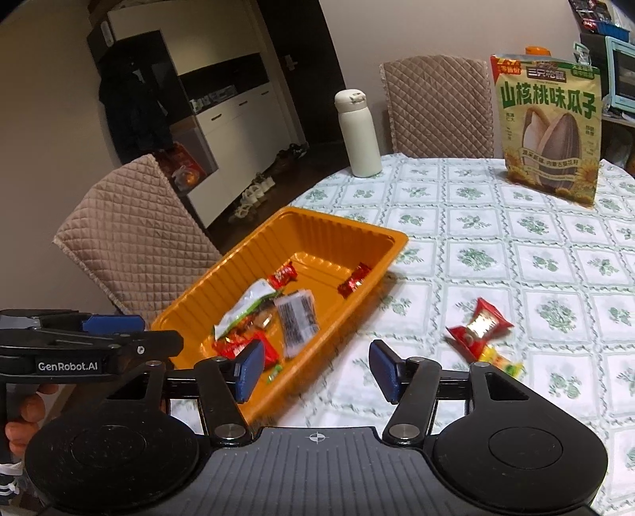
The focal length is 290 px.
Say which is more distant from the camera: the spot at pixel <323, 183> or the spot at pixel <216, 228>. the spot at pixel <216, 228>
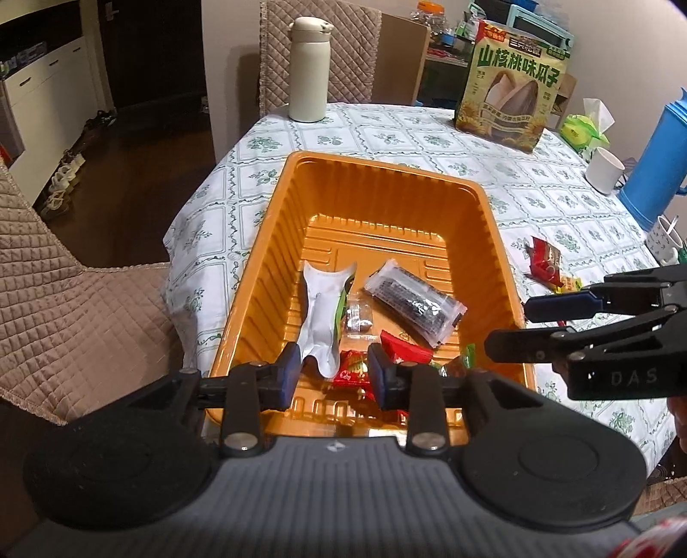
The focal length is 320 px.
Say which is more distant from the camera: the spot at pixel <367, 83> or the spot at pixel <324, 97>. the spot at pixel <367, 83>
